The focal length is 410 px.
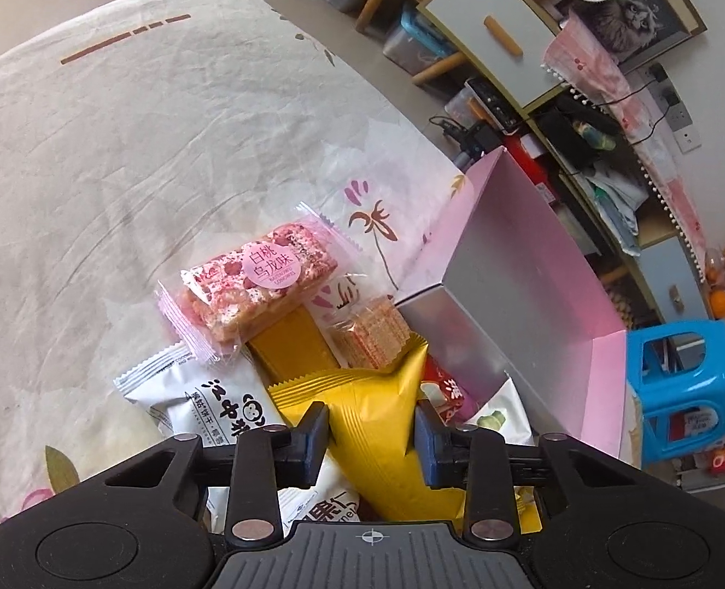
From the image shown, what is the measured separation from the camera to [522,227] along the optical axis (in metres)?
0.372

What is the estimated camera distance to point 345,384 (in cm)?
14.7

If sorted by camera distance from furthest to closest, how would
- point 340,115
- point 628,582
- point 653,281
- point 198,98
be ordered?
1. point 653,281
2. point 340,115
3. point 198,98
4. point 628,582

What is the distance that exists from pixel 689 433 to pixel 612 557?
1.917m

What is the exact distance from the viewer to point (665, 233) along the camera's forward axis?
95.3 cm

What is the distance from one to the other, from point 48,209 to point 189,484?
0.527ft

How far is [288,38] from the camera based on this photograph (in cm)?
28.8

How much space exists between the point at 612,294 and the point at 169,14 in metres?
1.495

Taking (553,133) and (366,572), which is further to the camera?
(553,133)

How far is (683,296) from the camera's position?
3.382 ft

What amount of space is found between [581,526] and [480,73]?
112.4 cm

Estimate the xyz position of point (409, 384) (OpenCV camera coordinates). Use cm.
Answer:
(1.6, 3.2, 14.1)

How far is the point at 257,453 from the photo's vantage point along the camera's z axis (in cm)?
8.7

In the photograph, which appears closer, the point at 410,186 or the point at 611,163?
the point at 410,186

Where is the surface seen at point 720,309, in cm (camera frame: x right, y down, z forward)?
(127.6, 3.7, 103.7)

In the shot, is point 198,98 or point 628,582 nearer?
point 628,582

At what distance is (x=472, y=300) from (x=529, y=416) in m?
0.097

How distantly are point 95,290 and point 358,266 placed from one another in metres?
0.151

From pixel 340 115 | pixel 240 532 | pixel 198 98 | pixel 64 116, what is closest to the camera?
pixel 240 532

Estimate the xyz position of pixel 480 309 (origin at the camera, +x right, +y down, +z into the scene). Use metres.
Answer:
(0.090, 0.011, 0.302)

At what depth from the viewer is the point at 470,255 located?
317mm

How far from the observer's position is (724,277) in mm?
1059

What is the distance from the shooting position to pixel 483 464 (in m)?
0.082
